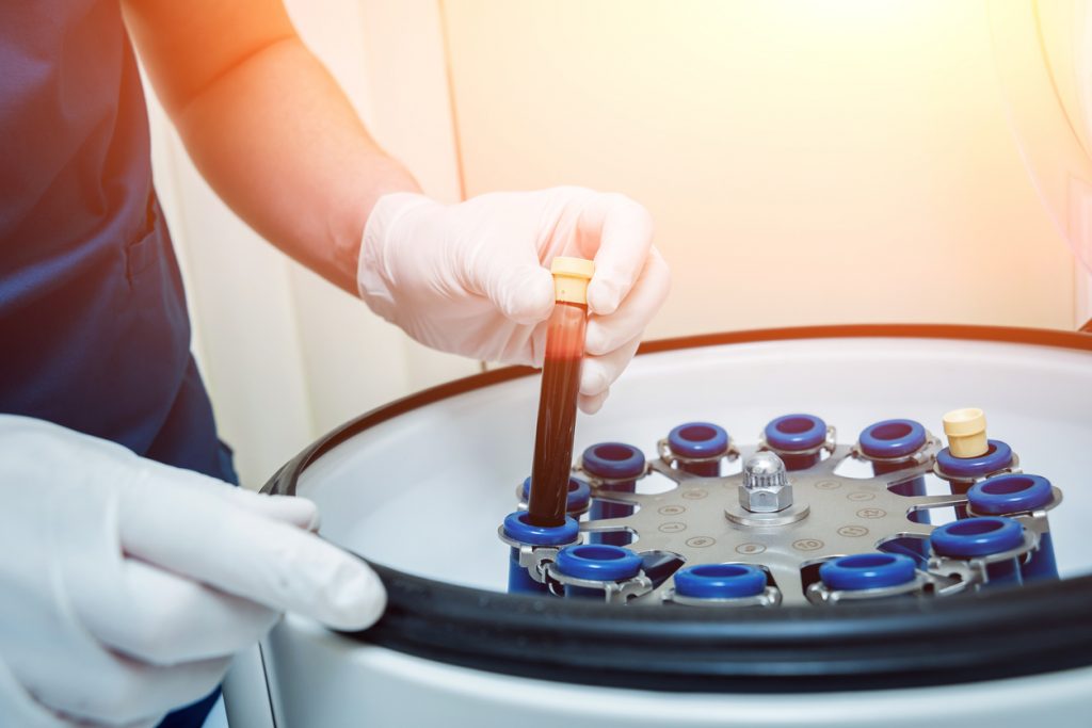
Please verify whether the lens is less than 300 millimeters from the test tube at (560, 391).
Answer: no
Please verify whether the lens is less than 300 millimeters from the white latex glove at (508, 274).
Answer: no
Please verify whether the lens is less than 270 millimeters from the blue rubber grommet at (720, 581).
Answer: no
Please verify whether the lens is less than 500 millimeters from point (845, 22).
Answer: no
